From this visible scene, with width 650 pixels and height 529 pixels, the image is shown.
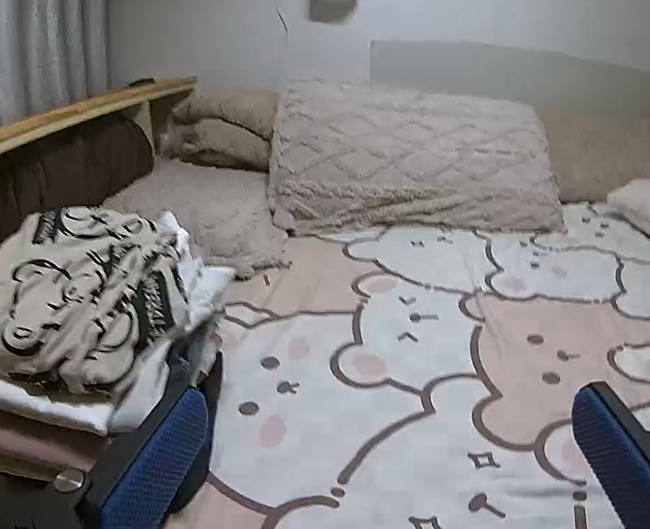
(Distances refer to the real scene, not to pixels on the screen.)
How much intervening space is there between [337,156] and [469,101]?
386 mm

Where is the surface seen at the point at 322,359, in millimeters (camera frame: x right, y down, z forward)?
(-4, 124, 565)

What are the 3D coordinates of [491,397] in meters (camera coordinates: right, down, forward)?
(0.191, 0.157, 0.468)

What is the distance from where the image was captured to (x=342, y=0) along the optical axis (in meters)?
1.084

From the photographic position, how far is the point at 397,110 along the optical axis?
0.990m

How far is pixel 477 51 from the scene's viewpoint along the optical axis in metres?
1.161

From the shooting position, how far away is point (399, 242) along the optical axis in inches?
34.23

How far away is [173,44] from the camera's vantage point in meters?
1.236

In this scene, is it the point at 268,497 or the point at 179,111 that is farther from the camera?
the point at 179,111

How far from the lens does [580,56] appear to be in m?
1.120

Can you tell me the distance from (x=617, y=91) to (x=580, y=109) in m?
0.168

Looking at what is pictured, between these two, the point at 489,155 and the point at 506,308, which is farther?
the point at 489,155

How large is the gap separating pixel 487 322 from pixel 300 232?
46.5cm

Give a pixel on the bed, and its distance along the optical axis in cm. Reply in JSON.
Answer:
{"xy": [426, 414], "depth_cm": 45.9}

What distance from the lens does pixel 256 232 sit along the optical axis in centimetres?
81.7

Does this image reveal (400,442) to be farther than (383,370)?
No

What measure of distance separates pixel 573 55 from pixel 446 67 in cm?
43.8

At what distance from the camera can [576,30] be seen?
1.083 meters
